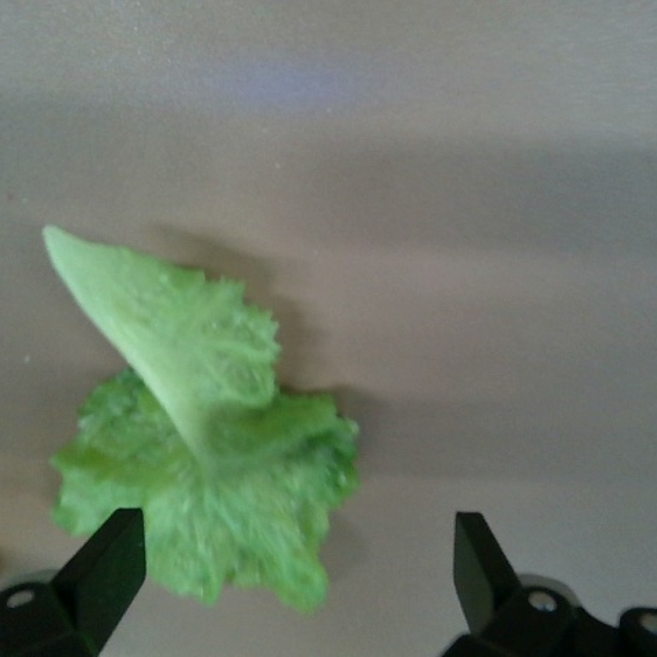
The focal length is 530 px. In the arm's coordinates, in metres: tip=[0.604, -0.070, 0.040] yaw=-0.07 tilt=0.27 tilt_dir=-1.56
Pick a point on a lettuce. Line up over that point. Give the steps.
Lettuce: at (236, 466)
Spot straight below the gripper: (306, 455)
Error right in the picture ≈ -0.024 m
Error up in the picture ≈ 0.003 m
Picture right, in the arm's axes = (cos(yaw), sin(yaw)) = (cos(-0.07), sin(-0.07)) = (0.998, -0.070)
Picture up, in the arm's axes = (-sin(yaw), cos(yaw)) = (0.070, 0.998)
Move = error right × picture right + error up × picture up = -0.024 × (0.998, -0.070) + 0.003 × (0.070, 0.998) = (-0.024, 0.005) m
Goal = tip + move = (0.604, -0.070) + (-0.024, 0.005) = (0.580, -0.065) m
Distance to move = √((-0.024)² + 0.005²) = 0.025 m
Lined up already (within 0.02 m)? 0.025 ≥ 0.02, so no
